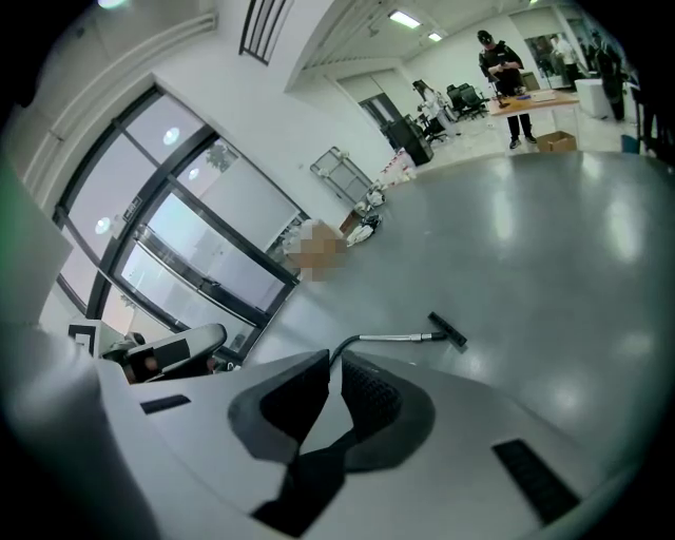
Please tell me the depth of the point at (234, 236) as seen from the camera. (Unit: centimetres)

191.0 cm.

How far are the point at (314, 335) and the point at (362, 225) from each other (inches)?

57.3 in.

